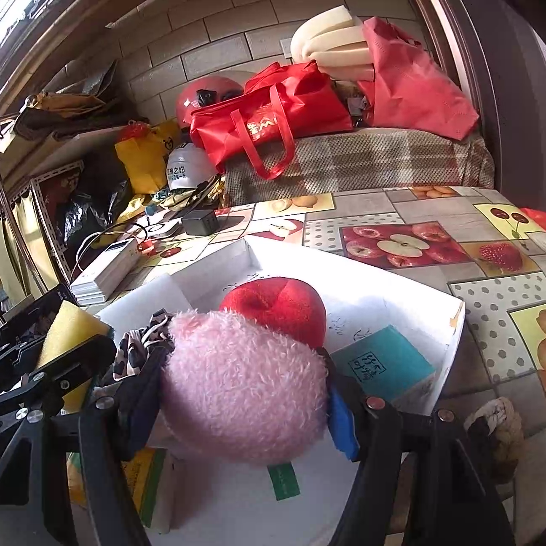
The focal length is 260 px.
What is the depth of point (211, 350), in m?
0.095
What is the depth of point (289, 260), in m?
0.264
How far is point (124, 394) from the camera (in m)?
0.079
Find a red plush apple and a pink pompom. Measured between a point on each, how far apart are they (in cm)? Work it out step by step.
Red plush apple: pixel (276, 306), depth ≈ 14.2 cm
Pink pompom: pixel (242, 386), depth ≈ 8.5 cm
Offset in the image plane ≈ 3.0 cm
Depth offset = 14.2 - 8.5 = 5.7 cm
Total distance = √(offset in the image plane² + depth offset²) = √(3.0² + 5.7²) = 6.4 cm
